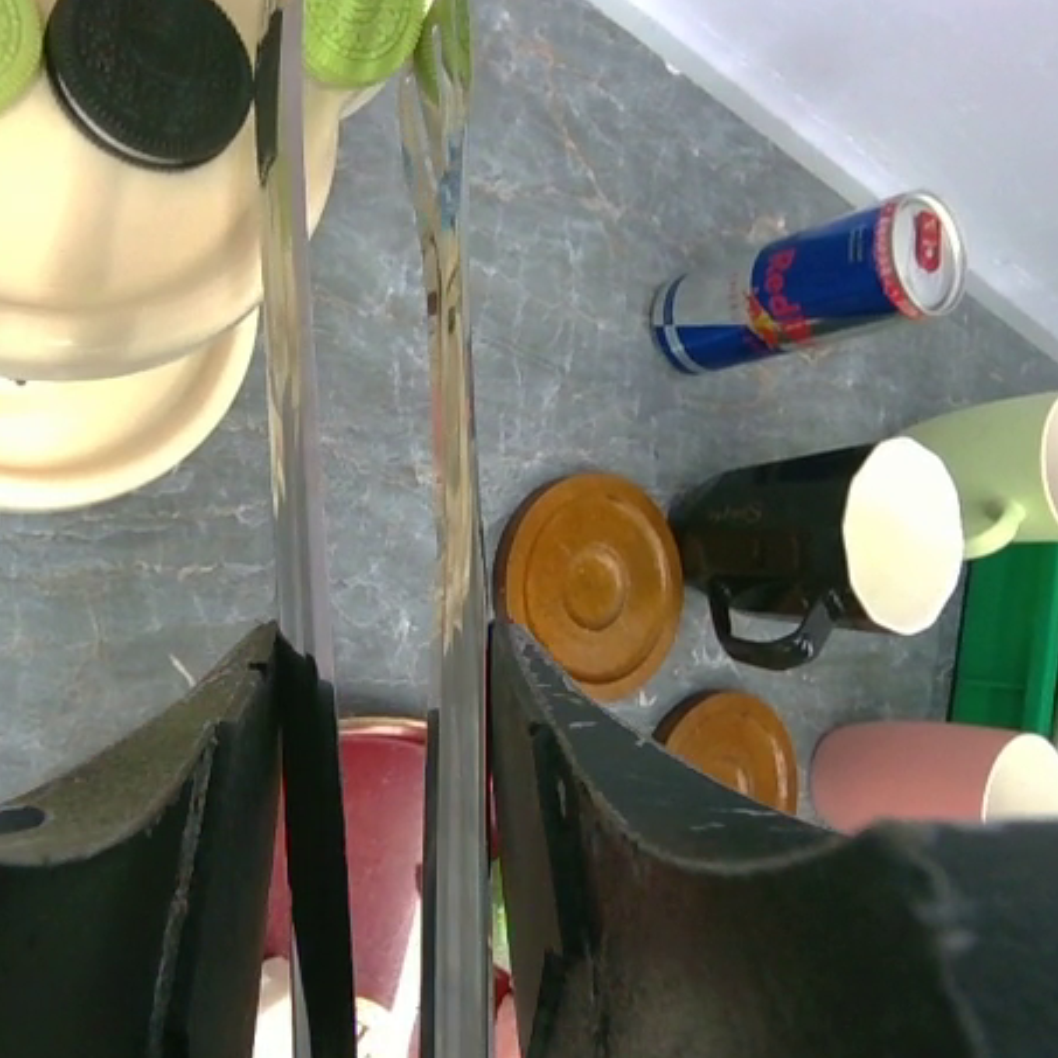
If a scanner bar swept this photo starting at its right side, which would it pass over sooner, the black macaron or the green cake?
The green cake.
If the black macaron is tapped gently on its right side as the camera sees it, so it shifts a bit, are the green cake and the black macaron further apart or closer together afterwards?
Further apart.
